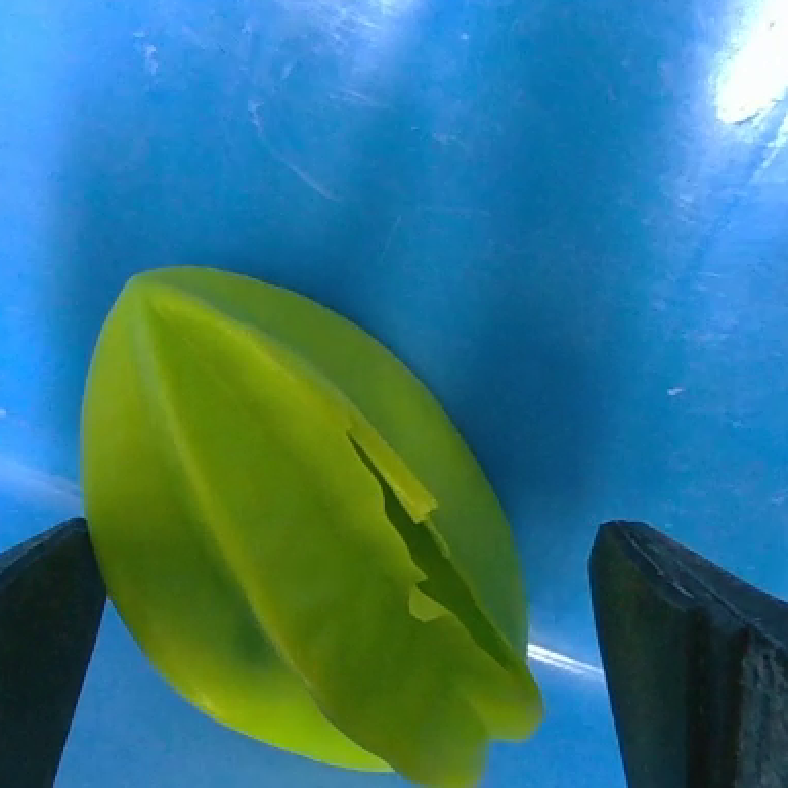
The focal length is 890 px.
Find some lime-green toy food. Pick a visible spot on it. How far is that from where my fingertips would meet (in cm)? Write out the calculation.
Where the fingertips would meet: pixel (346, 539), depth ≈ 14.9 cm
Lime-green toy food: pixel (295, 514), depth ≈ 12.4 cm
Ahead = object depth − fingertip depth = 12.4 − 14.9 = -2.5 cm
Right of the fingertips ≈ -0.6 cm
Down from the fingertips ≈ -0.6 cm
Distance = √(ahead² + right² + down²) = √((-2.5)² + (-0.6)² + (-0.6)²) = 2.6 cm
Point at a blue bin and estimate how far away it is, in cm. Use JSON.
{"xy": [782, 211], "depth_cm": 13.4}
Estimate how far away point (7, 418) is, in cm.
17.3
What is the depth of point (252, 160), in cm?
13.9
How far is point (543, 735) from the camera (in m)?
0.182
